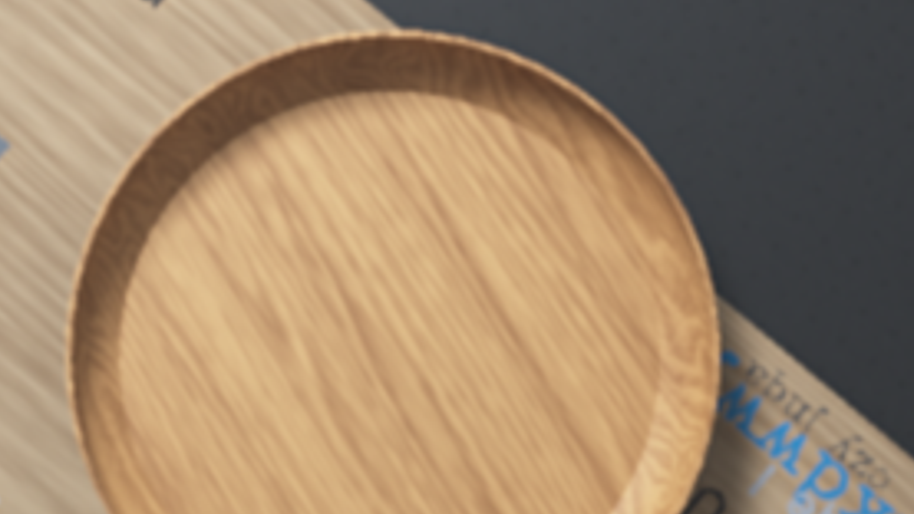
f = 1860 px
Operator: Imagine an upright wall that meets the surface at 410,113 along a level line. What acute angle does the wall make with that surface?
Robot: 90 deg
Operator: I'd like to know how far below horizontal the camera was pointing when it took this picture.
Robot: 80 deg
